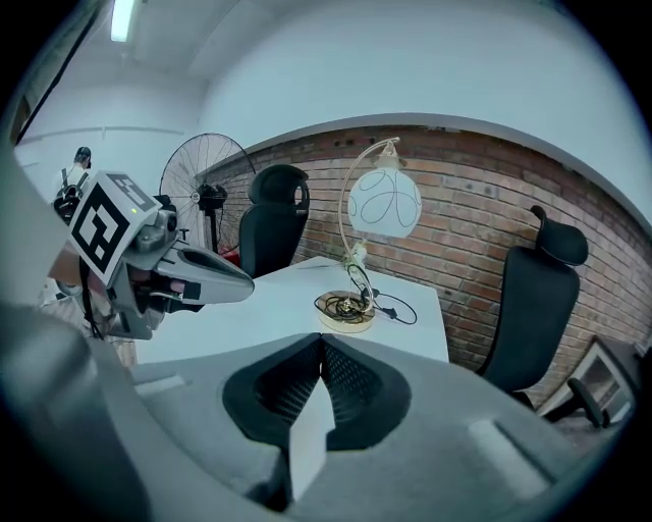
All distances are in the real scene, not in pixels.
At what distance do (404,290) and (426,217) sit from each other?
1.068ft

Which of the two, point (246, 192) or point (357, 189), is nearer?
point (357, 189)

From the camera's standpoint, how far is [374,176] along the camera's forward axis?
22.2cm

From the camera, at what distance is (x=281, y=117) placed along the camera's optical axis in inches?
28.16

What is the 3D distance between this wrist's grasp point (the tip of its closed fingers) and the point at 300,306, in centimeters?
31.8

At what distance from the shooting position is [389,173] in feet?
0.705

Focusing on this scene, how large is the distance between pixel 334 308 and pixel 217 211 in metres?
1.058

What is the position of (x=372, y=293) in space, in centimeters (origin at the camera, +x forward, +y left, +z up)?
(31.6, -9.9, -7.2)

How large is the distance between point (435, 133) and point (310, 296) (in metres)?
0.835

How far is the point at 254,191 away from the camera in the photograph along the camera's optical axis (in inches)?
18.65

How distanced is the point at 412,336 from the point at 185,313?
1.844 feet

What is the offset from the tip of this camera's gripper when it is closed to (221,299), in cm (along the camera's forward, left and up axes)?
(3.3, 9.9, 1.2)

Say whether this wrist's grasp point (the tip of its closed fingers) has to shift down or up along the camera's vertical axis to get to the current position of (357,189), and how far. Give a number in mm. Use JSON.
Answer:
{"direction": "up", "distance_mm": 169}

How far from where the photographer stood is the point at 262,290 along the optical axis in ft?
1.517

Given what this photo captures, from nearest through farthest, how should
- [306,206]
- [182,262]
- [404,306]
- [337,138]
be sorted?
[182,262]
[404,306]
[306,206]
[337,138]

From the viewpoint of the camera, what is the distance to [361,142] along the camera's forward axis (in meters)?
0.655

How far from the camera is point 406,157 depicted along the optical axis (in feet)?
1.864

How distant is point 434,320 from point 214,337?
0.557m

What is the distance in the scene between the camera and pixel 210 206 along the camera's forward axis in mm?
840

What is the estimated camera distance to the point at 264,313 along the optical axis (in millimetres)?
360

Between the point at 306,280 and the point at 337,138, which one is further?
the point at 337,138

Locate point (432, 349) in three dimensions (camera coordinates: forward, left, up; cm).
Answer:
(27.9, -24.1, -20.2)

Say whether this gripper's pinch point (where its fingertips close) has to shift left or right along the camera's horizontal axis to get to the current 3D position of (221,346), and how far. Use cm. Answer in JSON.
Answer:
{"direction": "left", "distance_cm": 19.5}

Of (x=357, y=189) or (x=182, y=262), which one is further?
(x=357, y=189)

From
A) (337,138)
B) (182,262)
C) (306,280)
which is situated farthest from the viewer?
(337,138)

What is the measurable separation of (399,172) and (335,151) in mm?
682

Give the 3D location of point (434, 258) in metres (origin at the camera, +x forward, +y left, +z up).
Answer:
(0.600, -0.479, 0.003)
